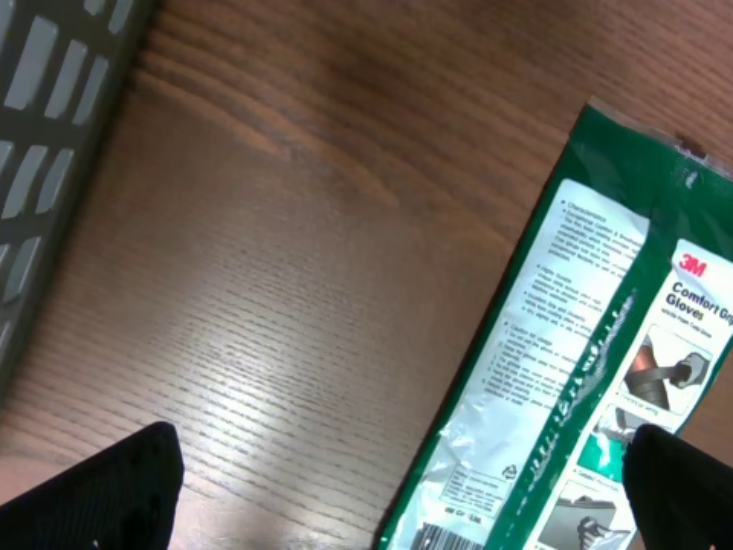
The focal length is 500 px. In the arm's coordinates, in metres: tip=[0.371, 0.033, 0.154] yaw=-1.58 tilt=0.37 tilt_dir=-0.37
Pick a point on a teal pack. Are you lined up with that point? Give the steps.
Teal pack: at (655, 243)
Spot straight below the gripper: (354, 307)
Offset right in the picture ≈ 0.154 m
Offset up in the picture ≈ 0.034 m
Picture right, in the arm's axes = (cos(yaw), sin(yaw)) = (cos(-1.58), sin(-1.58)) = (-0.009, -1.000)
Picture up, in the arm's axes = (-sin(yaw), cos(yaw)) = (1.000, -0.009)
Move = offset right × picture right + offset up × picture up = 0.154 × (-0.009, -1.000) + 0.034 × (1.000, -0.009) = (0.033, -0.154) m
New position = tip + move = (0.371, 0.033) + (0.033, -0.154) = (0.404, -0.121) m
Distance to move = √(0.033² + (-0.154)²) = 0.157 m
Lined up (within 0.02 m)? 0.157 ≥ 0.02, so no
